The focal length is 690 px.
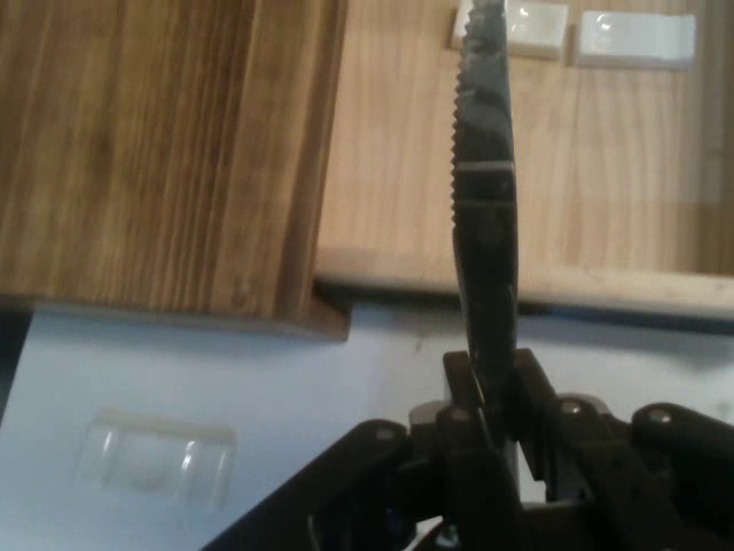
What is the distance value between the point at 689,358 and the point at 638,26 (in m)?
0.225

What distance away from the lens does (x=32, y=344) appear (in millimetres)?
506

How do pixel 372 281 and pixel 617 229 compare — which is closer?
pixel 372 281

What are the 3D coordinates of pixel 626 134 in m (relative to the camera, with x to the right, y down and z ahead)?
(0.175, -0.094, 0.472)

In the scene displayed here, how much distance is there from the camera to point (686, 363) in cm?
44.6

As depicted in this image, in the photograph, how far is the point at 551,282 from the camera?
0.375 meters

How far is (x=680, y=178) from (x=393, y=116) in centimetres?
19.6

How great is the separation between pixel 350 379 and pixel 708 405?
228 mm

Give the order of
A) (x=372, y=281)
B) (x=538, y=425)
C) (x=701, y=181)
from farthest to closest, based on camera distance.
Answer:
(x=701, y=181), (x=372, y=281), (x=538, y=425)

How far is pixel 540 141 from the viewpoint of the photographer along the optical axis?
0.479m

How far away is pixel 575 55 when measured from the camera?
0.484 metres

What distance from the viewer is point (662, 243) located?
1.501ft

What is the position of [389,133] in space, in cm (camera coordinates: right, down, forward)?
(1.5, -10.0, 49.1)

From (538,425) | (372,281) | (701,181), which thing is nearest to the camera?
(538,425)

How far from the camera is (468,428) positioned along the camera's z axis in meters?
0.137

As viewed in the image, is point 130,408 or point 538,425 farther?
point 130,408

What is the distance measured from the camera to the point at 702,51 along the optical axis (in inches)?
18.62

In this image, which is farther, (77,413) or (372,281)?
(77,413)

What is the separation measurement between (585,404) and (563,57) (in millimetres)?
397

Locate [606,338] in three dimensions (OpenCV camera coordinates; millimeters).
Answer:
(155, 41, 455)

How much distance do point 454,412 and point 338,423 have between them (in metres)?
0.336

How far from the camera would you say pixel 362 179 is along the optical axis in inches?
19.26

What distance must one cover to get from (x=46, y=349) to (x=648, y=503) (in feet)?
1.603
